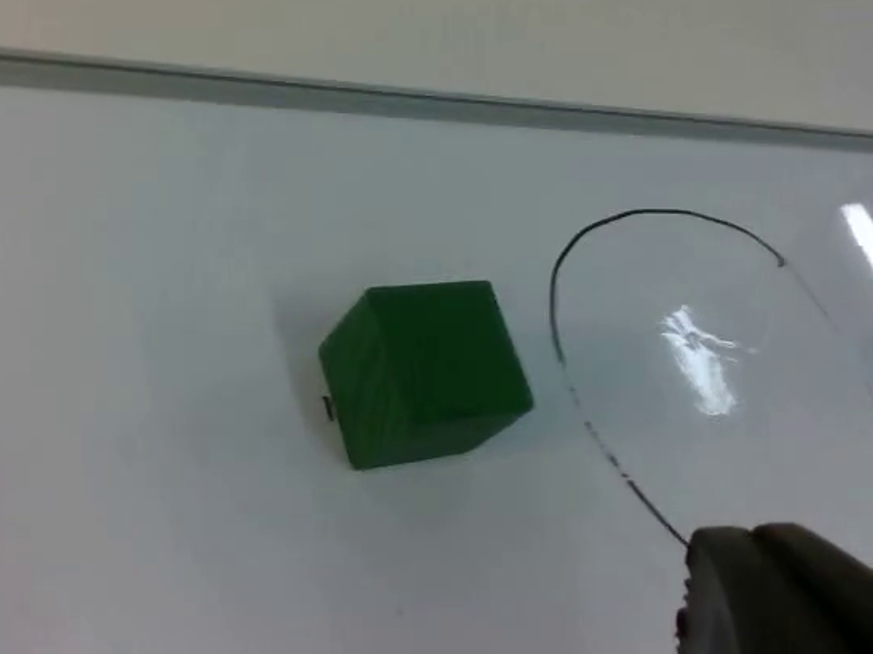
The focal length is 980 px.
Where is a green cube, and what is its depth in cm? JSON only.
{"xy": [420, 364], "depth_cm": 31.4}
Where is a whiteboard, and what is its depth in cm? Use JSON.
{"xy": [155, 252], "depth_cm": 35.7}
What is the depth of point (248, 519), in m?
0.323
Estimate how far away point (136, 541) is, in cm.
30.6
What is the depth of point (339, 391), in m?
0.345
